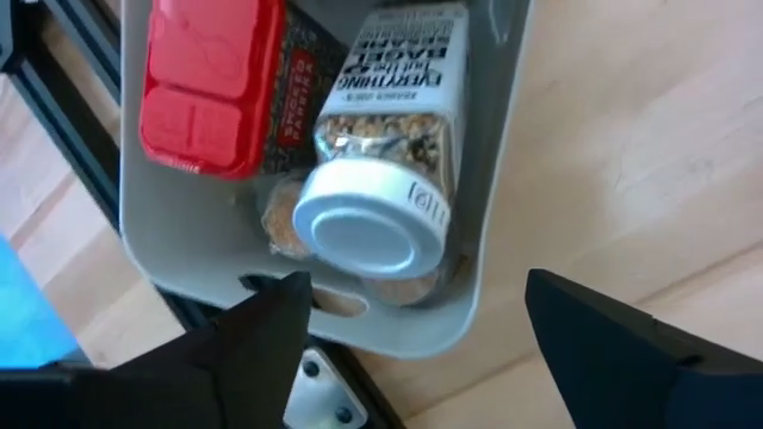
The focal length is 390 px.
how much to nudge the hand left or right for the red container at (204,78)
0.070 m to the left
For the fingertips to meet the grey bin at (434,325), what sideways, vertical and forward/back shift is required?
0.008 m to the right, 0.030 m down, 0.022 m forward
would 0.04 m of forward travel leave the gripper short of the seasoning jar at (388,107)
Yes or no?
No
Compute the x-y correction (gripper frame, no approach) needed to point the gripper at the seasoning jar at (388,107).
0.009 m to the left, 0.047 m up
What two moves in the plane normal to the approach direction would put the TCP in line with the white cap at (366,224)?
0.015 m to the left, 0.017 m up
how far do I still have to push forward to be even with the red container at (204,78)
0.039 m
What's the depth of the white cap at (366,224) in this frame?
0.106 m
